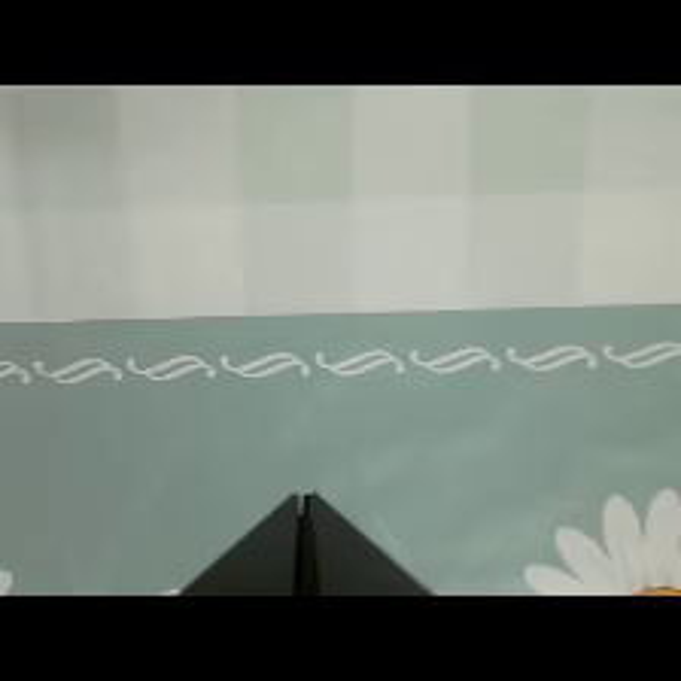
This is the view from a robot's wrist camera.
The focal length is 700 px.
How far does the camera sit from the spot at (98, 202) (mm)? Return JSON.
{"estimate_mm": 255}
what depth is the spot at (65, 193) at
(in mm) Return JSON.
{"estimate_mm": 254}
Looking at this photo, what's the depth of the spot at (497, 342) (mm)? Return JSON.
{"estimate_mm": 266}
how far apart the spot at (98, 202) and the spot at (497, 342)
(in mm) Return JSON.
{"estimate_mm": 158}
